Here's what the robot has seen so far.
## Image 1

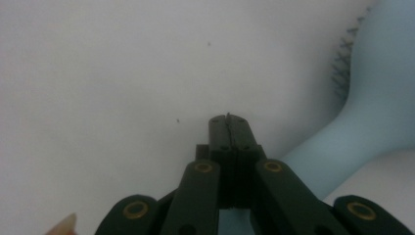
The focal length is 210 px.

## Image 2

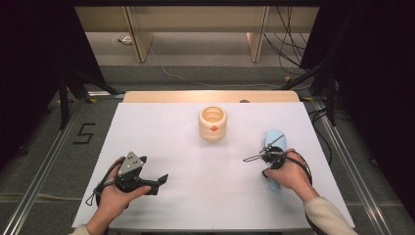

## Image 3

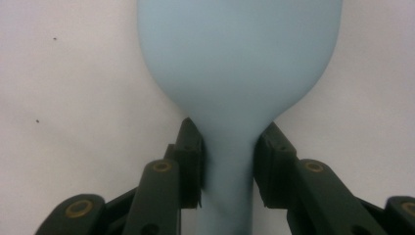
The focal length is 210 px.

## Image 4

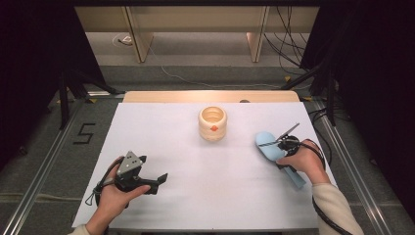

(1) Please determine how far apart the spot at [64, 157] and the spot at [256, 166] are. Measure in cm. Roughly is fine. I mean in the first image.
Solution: Looks like 11 cm.
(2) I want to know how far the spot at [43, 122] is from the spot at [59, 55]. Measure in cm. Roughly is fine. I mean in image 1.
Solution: 4 cm or so.
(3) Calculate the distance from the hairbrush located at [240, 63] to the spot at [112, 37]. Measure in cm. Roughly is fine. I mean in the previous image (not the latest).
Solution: I'd say 7 cm.
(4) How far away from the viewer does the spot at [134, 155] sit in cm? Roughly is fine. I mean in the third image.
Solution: 11 cm, roughly.
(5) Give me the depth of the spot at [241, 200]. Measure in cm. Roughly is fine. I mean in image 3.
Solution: Roughly 8 cm from the viewpoint.
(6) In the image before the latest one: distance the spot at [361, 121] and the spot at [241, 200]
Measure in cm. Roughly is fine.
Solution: About 8 cm apart.
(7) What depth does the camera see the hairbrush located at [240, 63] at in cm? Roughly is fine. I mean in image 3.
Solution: Roughly 7 cm.
